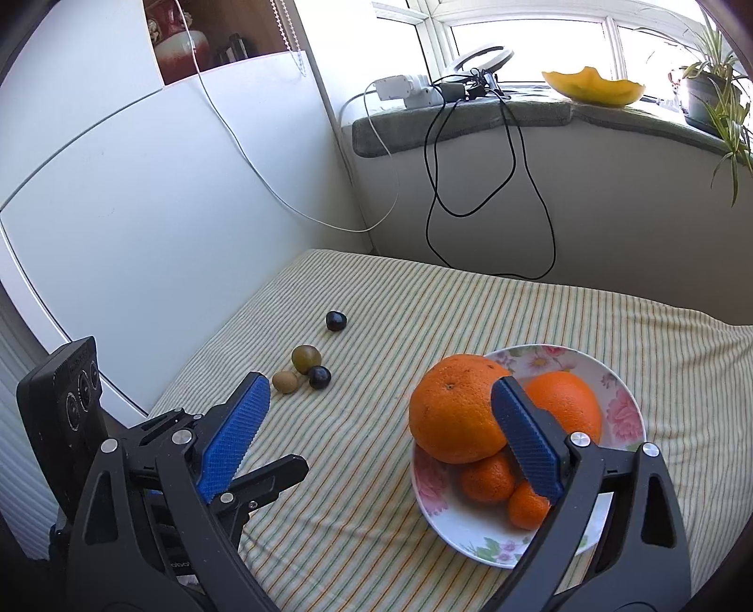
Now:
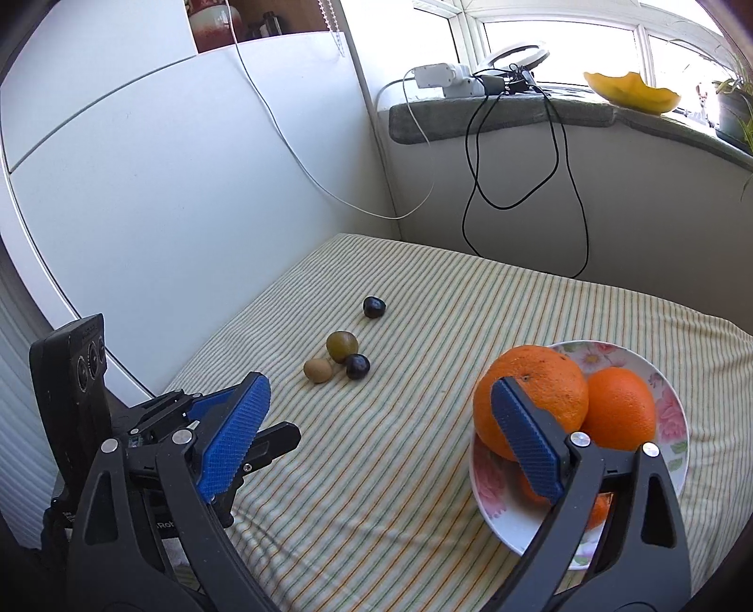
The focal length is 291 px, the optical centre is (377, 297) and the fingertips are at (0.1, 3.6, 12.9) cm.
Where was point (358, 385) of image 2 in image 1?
[321, 394]
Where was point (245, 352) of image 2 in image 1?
[223, 368]
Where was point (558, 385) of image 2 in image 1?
[480, 393]
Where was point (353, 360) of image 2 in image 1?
[315, 371]
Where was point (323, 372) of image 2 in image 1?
[289, 383]
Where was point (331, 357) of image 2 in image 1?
[296, 370]
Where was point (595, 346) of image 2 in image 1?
[543, 350]
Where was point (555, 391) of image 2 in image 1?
[477, 399]
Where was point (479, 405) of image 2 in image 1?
[414, 412]
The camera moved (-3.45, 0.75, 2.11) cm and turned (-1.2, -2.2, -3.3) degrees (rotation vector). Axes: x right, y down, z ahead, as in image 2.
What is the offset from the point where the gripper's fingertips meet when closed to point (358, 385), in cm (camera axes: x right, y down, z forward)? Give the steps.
Match in image 1: (321, 394)
Lens distortion: too large to triangulate
Estimated depth ≈ 26.4 cm
Right of the camera ≈ -1.8 cm
Down from the camera ≈ 8.3 cm
Offset = (right, down, depth) - fingertips = (-1.8, 8.3, 26.4) - (0.1, 3.6, 12.9) = (-1.9, 4.7, 13.5) cm
Is that point where the fingertips would close? no
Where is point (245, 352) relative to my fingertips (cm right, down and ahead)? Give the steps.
Match in image 1: (223, 368)
Lens distortion: too large to triangulate
Estimated depth ≈ 33.4 cm
Right of the camera ≈ -16.7 cm
Down from the camera ≈ 6.9 cm
Offset = (right, down, depth) - fingertips = (-16.7, 6.9, 33.4) - (0.1, 3.6, 12.9) = (-16.8, 3.3, 20.5) cm
Is that point where the fingertips would close? no
